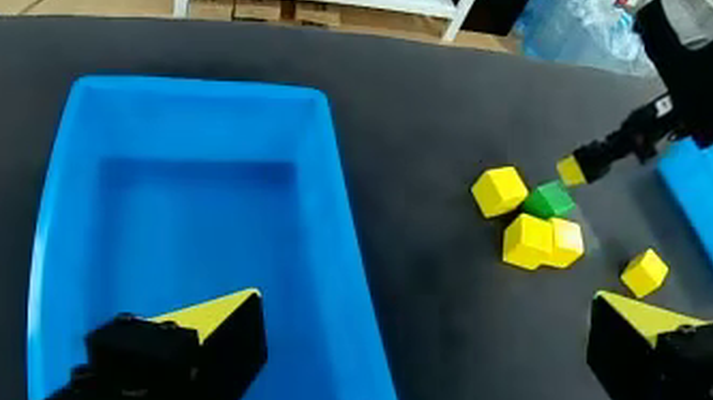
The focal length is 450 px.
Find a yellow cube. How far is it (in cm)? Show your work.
Location: (497, 189)
Edge pixels: (476, 202), (522, 179)
Size in the image = √((522 − 476)² + (202 − 179)²) = 51 px
Real size ≈ 4.4 cm
Depth = focal length × real size ÷ size in the image = 450 × 4.4 ÷ 51 = 38.8 cm
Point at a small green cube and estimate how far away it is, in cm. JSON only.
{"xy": [549, 200], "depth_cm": 37.7}
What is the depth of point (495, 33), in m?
2.079
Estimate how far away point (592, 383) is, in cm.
29.9
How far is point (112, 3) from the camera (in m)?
1.257
